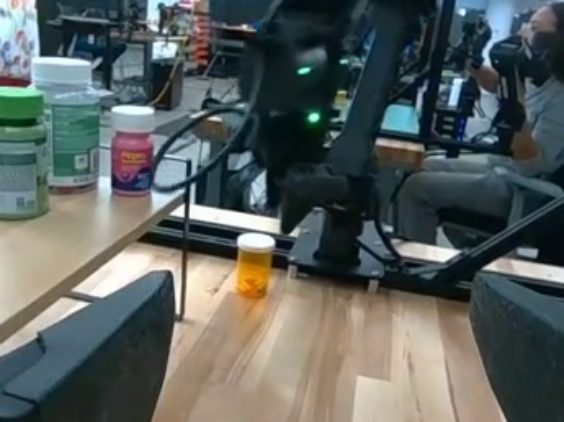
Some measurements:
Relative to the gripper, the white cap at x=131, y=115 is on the left.
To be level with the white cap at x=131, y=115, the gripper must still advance 38.4 cm.
